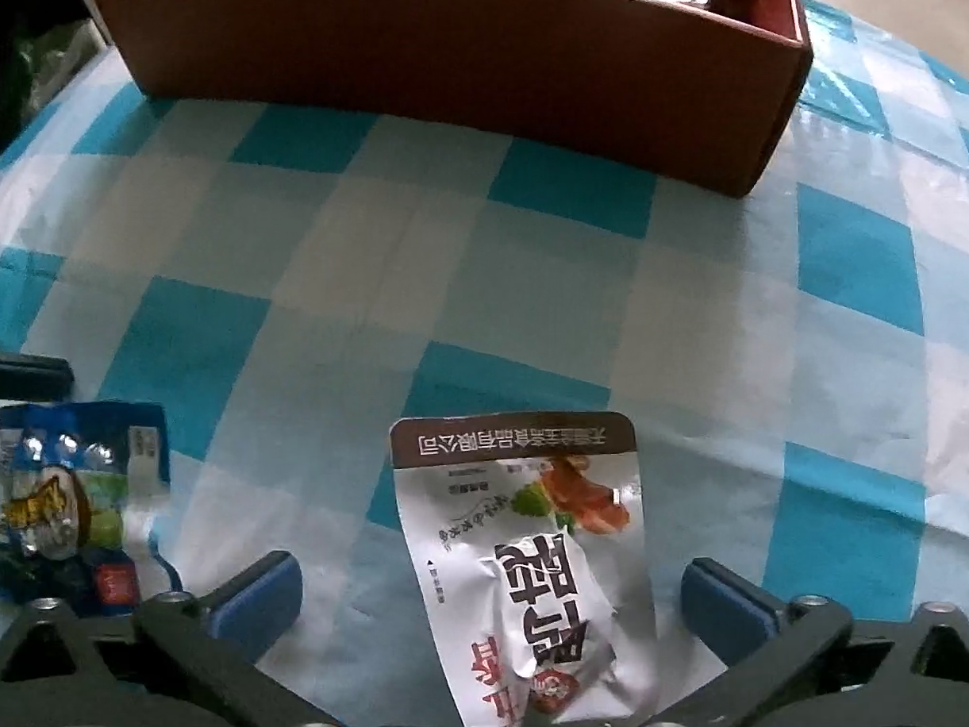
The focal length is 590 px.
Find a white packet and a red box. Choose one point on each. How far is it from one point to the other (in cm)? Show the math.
White packet: pixel (536, 573), depth ~ 12.9 cm
Red box: pixel (465, 57), depth ~ 17.2 cm
Difference across the image ~ 15.8 cm
Depth difference = 17.2 - 12.9 = 4.3 cm
Total distance = sqrt(difference across the image**2 + depth difference**2) = sqrt(15.8**2 + 4.3**2) = 16.4 cm
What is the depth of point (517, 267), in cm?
18.1
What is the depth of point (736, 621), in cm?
10.2
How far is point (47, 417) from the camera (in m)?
0.147
